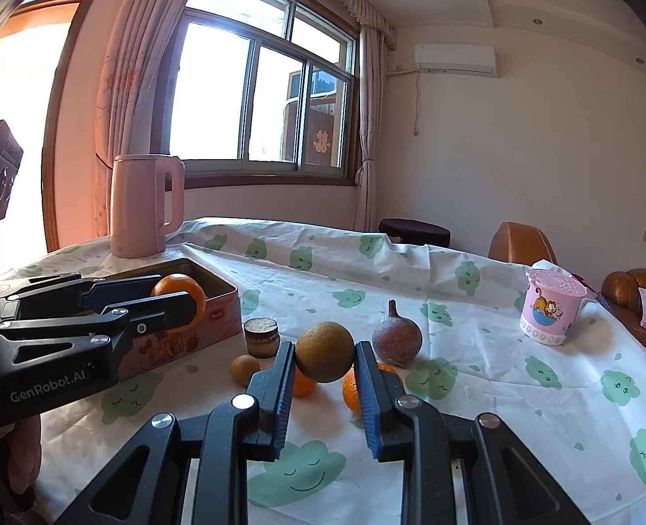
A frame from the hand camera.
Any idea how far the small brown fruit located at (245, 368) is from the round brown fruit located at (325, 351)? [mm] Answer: They're about 122mm apart.
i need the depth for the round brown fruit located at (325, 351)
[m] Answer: 0.107m.
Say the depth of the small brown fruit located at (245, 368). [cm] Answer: About 19.9cm from the camera.
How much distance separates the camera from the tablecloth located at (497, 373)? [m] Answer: Around 0.226m.
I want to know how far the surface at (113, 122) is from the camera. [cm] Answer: The camera is 74.8cm from the surface at (113, 122).
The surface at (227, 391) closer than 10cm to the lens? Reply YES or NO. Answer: NO
